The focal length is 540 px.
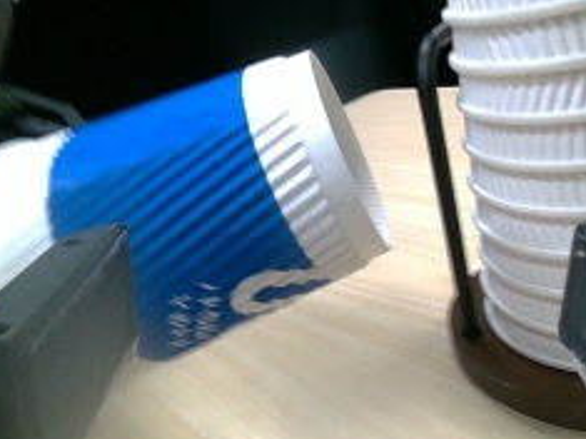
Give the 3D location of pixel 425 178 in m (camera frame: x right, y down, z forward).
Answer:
(0.100, -0.031, 0.410)

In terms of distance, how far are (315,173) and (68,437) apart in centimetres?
6.7

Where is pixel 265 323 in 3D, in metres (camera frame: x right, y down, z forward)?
(-0.014, 0.055, 0.289)

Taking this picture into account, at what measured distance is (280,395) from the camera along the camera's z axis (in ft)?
0.770

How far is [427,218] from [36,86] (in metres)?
1.048

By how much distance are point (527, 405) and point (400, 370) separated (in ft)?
0.180

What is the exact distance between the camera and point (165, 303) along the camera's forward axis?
12.6cm

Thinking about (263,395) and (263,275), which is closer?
(263,275)

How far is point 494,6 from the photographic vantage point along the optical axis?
5.90 inches

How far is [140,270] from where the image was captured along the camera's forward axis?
0.405 ft

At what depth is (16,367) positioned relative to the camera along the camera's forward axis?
0.064 metres

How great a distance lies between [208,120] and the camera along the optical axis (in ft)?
0.397

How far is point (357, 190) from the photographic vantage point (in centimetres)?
12.0

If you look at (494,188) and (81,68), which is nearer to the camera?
(494,188)

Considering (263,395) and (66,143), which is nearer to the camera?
(66,143)

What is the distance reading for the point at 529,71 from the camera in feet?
0.488

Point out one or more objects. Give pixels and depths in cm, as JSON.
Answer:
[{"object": "held cup", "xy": [195, 203], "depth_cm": 11.9}]

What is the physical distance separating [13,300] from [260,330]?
0.218 metres
